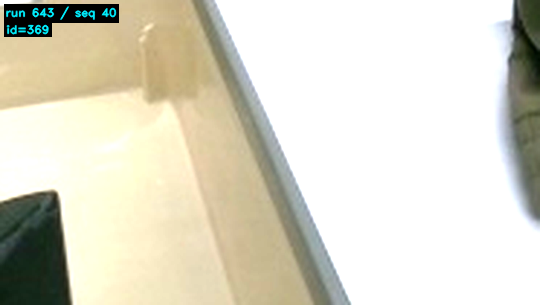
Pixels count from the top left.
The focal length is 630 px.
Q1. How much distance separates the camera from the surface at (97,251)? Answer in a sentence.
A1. Looking through the camera, the surface at (97,251) is about 249 mm away.

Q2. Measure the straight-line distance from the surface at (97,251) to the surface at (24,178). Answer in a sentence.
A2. The vector from the surface at (97,251) to the surface at (24,178) has a length of 52 mm.

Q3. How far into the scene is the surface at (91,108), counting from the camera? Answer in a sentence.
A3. The distance between the lens and the surface at (91,108) is 301 mm.

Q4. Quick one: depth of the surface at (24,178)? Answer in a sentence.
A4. Judging by eye, the surface at (24,178) is 272 mm from the camera.

